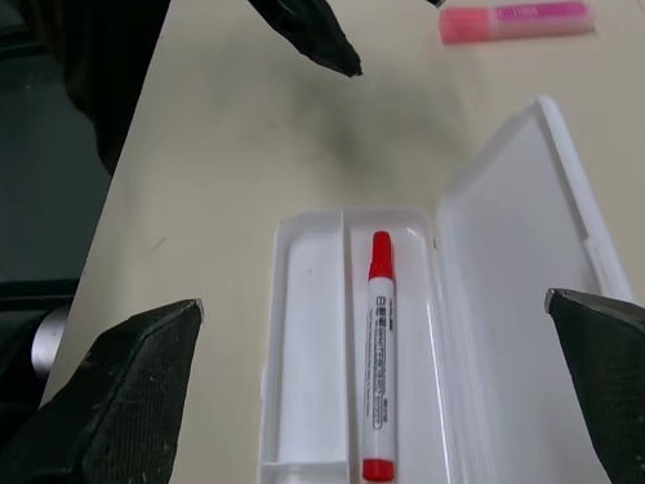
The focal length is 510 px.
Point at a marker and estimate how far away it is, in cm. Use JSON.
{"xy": [381, 362], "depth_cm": 25.4}
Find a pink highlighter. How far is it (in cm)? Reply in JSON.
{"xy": [472, 25], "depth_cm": 39.6}
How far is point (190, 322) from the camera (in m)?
0.099
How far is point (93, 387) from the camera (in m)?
0.066
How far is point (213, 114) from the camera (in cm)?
39.0
